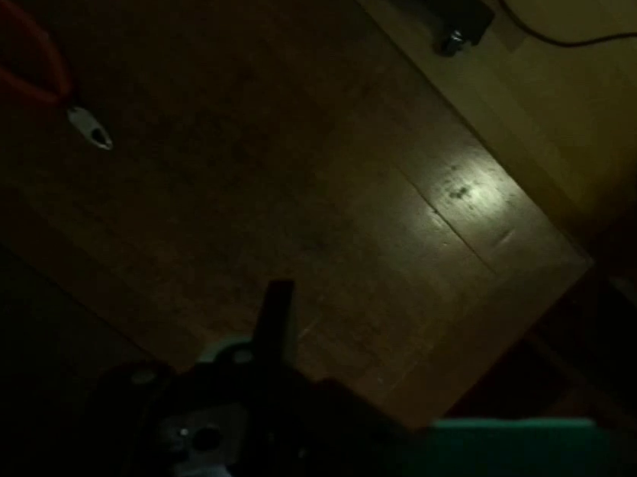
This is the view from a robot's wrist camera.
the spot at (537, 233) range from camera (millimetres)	508
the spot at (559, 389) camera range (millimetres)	1035
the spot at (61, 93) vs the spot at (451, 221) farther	spot at (451, 221)
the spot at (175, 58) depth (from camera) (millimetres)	431
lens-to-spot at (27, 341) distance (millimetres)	472
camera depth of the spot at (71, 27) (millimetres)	417
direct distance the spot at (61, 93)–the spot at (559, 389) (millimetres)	971
